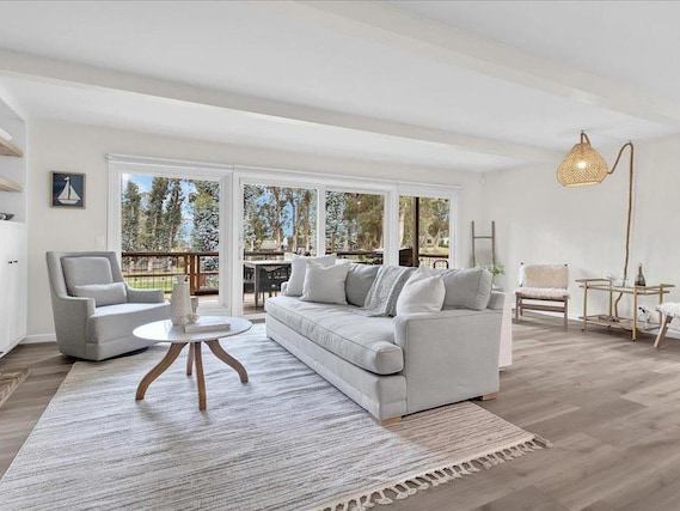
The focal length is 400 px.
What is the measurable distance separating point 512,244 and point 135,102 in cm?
566

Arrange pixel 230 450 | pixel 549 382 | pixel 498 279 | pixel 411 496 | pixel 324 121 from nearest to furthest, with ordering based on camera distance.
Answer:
pixel 411 496 → pixel 230 450 → pixel 549 382 → pixel 324 121 → pixel 498 279

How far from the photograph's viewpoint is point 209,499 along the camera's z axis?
5.42ft

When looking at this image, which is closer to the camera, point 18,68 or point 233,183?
point 18,68

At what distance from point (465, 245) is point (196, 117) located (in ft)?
15.8

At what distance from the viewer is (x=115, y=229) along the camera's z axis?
14.9ft

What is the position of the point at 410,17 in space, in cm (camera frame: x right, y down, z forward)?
(40, -134, 228)

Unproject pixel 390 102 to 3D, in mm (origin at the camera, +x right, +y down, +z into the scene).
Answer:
(457, -1392, 3676)

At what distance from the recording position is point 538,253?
6196 millimetres

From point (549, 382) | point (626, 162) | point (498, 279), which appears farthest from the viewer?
point (498, 279)

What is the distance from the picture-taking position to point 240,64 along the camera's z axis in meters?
2.91

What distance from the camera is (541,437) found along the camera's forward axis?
219 cm

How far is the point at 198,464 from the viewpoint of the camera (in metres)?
1.90

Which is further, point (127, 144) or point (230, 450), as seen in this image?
point (127, 144)

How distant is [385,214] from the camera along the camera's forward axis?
637cm

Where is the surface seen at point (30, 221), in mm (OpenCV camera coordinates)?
(-3181, -344, 4180)

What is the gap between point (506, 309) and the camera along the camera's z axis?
3117mm

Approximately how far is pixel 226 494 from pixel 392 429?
3.20 feet

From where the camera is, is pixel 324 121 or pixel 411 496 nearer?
pixel 411 496

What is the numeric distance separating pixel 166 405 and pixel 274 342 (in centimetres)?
160

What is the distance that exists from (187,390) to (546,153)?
207 inches

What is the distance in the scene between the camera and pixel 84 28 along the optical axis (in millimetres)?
2439

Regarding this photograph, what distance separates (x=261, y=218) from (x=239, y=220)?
34 cm
